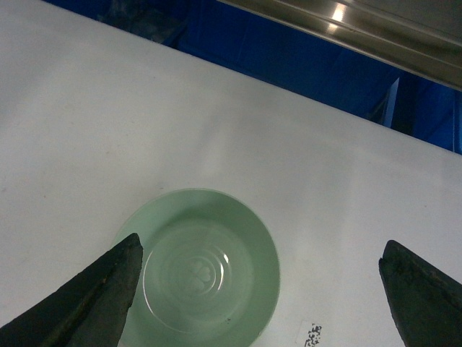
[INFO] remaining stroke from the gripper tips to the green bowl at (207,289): 8.3 cm
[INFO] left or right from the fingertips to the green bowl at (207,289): Left
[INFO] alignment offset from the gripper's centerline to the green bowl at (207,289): Left by 3.2 cm, down by 12.3 cm
